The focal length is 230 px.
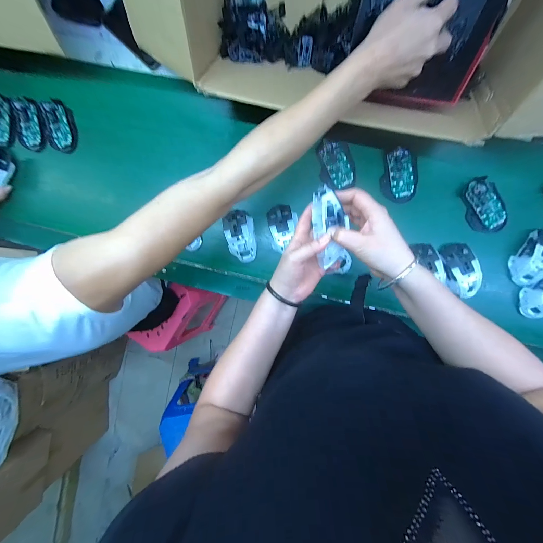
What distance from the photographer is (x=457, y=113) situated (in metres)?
0.41

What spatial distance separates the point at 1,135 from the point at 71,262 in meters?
0.56

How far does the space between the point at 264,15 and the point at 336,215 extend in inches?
16.79

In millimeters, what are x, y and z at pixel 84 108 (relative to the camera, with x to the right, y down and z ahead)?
(-436, -381, 548)

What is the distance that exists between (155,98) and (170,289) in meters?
0.56

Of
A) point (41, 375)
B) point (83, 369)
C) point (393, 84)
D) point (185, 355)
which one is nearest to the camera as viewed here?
point (393, 84)

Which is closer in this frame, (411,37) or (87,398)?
(411,37)

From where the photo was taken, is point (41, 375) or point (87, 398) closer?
point (41, 375)

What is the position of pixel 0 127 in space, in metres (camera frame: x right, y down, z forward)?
(-0.648, -0.345, 0.562)

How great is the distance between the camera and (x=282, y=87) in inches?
18.35

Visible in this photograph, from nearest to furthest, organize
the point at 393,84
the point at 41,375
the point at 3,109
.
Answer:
the point at 393,84
the point at 3,109
the point at 41,375

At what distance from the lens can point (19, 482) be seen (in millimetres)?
976

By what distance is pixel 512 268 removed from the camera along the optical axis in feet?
1.60

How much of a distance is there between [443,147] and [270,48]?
0.39 m

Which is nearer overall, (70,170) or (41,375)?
(70,170)

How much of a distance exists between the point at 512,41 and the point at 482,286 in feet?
1.42

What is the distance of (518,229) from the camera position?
0.49 meters

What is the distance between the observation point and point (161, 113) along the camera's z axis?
1.800 ft

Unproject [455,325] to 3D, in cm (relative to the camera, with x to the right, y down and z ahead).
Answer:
(21.3, 6.2, 27.2)

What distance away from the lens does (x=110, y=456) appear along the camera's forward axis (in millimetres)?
1509

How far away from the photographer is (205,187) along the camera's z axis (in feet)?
1.03

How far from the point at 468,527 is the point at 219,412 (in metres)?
0.24

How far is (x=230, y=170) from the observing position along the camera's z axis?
0.31 m
